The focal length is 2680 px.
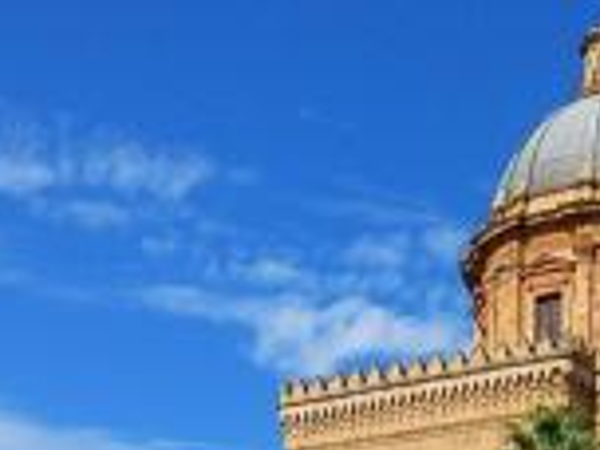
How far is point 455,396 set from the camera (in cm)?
6987

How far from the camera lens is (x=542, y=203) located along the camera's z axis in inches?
3042

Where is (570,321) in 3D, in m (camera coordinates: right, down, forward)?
(7.60, 2.74, 75.53)

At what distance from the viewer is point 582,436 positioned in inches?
2363

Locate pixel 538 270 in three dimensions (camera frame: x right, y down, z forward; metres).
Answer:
(6.85, 1.32, 77.15)

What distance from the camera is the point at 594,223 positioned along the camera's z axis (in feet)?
249

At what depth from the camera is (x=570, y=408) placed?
66932mm

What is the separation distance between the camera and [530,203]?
7769cm

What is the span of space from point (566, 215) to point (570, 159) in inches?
89.2

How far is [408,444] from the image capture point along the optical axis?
70.4 meters

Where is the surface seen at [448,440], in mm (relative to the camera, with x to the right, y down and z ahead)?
(3820, 5574, 69675)

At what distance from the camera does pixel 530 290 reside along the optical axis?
77317 mm

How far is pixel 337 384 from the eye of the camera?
7235 centimetres

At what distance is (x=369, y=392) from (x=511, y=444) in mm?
8783
